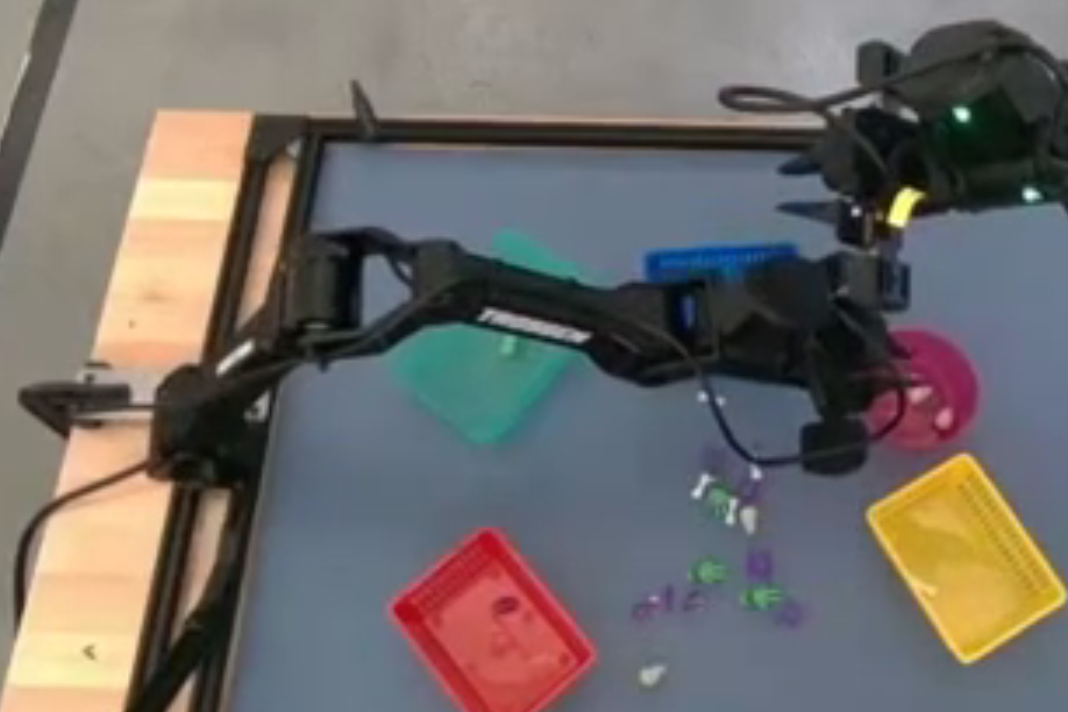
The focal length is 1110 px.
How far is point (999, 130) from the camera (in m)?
0.640
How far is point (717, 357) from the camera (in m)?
0.839
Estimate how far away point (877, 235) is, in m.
0.753
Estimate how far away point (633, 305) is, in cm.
84.2
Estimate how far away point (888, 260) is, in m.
0.733
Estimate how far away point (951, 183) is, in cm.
70.3
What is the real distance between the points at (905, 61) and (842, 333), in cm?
22.0
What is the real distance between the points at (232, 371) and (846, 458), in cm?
47.9
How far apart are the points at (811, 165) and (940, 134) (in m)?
0.115
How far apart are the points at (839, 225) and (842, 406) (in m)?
0.216
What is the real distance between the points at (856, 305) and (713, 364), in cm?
15.2
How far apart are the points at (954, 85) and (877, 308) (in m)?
0.167
